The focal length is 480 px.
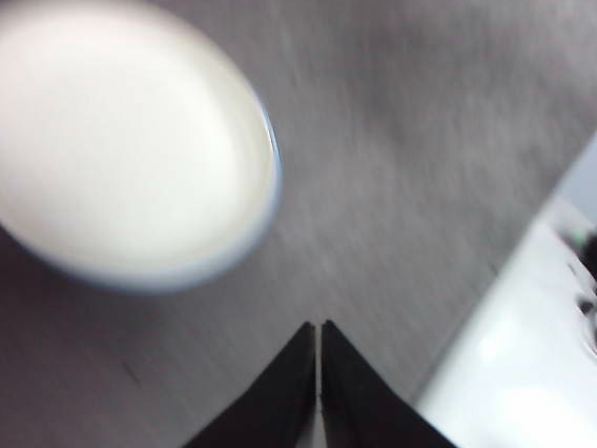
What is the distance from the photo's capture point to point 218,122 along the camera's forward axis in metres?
0.333

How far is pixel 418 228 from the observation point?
425mm

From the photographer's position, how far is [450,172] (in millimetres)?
469

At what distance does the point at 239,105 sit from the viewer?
343 mm

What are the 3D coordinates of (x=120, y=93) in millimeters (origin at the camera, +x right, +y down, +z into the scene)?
(-112, -83, 308)

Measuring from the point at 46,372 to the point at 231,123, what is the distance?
19.1cm

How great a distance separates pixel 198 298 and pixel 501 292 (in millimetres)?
271

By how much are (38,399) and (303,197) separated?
22.6cm

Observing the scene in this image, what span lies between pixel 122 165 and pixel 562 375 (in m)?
0.393

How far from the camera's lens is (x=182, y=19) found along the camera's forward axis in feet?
1.375

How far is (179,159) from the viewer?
30.9cm

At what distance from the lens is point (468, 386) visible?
1.228ft

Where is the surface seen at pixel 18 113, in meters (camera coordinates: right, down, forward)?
(-0.156, -0.062, 0.273)

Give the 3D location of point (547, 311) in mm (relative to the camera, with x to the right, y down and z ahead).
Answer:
(230, 81, 435)

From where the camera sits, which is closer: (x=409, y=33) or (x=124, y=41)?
(x=124, y=41)

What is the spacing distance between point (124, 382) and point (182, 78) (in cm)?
20.2

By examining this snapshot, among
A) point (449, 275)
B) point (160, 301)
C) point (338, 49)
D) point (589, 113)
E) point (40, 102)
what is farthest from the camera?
point (589, 113)

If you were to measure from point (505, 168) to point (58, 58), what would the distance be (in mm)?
420

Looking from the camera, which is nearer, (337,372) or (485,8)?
(337,372)

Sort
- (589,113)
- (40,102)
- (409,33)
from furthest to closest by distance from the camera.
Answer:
1. (589,113)
2. (409,33)
3. (40,102)

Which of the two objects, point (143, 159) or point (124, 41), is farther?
point (124, 41)

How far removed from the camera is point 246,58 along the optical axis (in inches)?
16.93

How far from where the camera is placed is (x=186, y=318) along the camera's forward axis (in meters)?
0.322
